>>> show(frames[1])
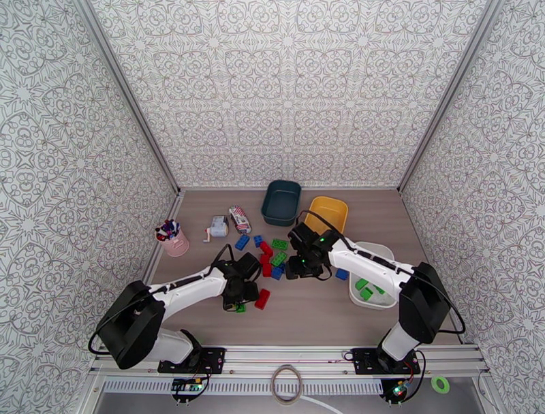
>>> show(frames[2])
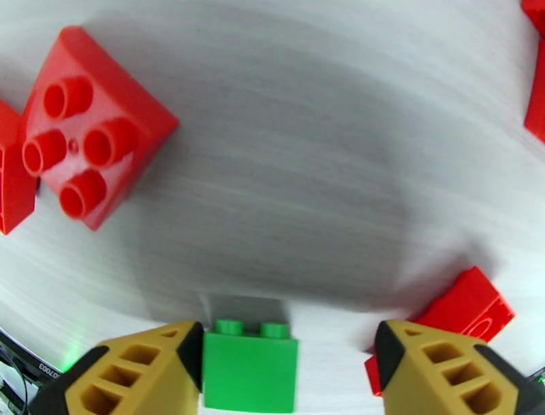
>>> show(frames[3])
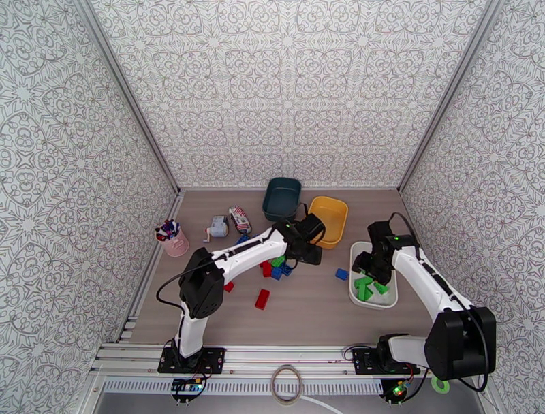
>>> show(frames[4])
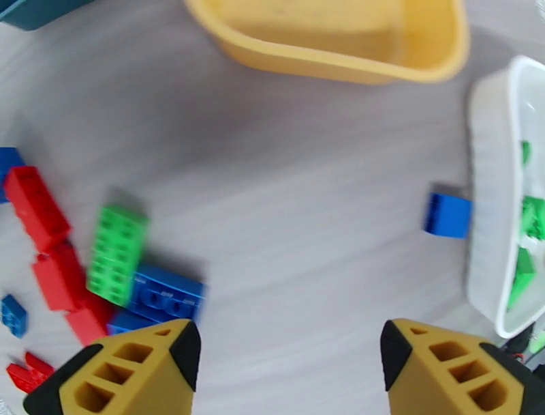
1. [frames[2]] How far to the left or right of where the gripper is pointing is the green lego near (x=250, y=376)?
0.4 inches to the left
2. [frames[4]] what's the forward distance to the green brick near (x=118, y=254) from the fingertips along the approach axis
~2.6 inches
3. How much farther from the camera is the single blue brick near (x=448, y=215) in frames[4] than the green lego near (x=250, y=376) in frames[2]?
4.6 inches
